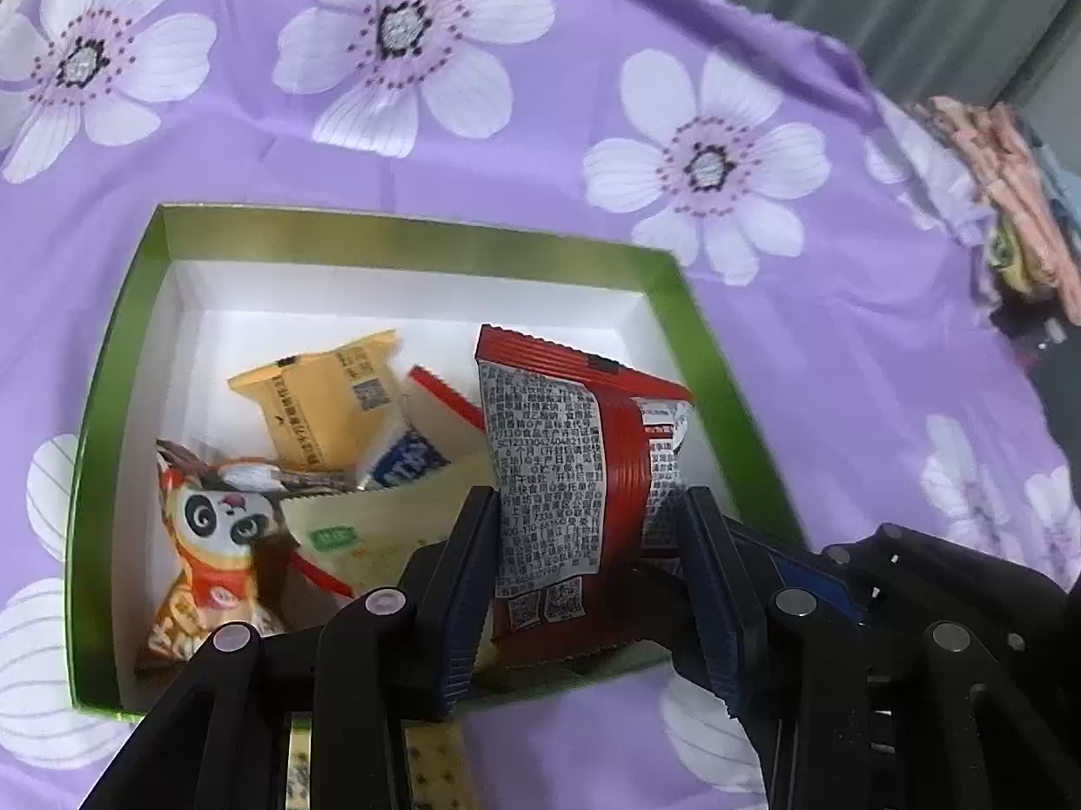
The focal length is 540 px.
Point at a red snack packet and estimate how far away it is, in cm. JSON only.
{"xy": [586, 433], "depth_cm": 12.3}
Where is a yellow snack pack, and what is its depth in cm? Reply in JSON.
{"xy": [325, 405], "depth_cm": 19.8}
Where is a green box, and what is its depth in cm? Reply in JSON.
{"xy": [218, 291], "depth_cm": 21.9}
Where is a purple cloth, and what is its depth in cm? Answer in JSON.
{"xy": [247, 36], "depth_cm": 30.2}
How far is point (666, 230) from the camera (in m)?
0.454
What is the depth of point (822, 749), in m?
0.047
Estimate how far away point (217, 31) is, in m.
0.288
